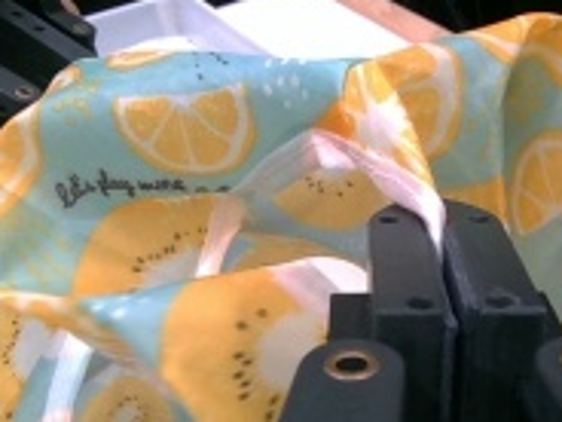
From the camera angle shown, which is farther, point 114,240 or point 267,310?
point 114,240

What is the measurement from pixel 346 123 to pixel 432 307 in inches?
2.42

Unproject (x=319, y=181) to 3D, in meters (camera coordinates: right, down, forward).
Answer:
(0.008, -0.006, 0.133)

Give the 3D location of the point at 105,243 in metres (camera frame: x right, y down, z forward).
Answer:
(-0.039, 0.007, 0.159)

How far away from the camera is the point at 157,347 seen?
0.373 feet

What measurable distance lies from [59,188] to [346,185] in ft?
0.22

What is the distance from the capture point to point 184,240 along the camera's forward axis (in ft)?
0.51

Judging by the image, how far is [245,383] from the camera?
114 mm

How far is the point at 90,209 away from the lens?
6.19 inches

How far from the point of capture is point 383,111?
0.388 feet

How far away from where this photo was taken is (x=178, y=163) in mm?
147

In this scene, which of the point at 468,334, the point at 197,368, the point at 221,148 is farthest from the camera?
the point at 221,148

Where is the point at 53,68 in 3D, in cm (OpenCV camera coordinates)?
(-7.6, -4.9, 23.9)

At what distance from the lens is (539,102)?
0.467 ft

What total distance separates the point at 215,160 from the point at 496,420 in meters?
0.09

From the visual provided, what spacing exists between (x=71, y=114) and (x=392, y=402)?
11.0cm

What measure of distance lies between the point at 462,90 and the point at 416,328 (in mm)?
69

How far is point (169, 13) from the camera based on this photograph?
61.5 centimetres

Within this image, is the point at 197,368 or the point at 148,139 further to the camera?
the point at 148,139

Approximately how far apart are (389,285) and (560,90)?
8.4 centimetres

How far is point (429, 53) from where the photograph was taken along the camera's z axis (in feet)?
0.42

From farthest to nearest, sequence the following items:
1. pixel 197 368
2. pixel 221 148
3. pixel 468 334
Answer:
pixel 221 148 > pixel 197 368 > pixel 468 334

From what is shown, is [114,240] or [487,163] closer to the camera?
[487,163]
